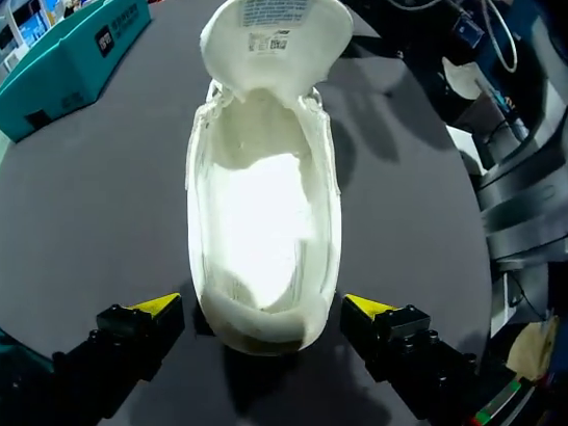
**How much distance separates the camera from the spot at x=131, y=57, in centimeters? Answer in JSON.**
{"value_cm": 26.9}

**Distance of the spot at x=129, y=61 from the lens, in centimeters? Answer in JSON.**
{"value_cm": 26.4}

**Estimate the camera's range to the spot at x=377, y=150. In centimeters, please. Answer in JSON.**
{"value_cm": 25.0}

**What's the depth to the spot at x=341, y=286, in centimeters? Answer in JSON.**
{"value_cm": 19.3}

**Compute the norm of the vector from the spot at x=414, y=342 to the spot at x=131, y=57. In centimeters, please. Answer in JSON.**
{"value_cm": 53.3}

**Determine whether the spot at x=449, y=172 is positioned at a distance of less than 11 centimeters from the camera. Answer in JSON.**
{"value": false}

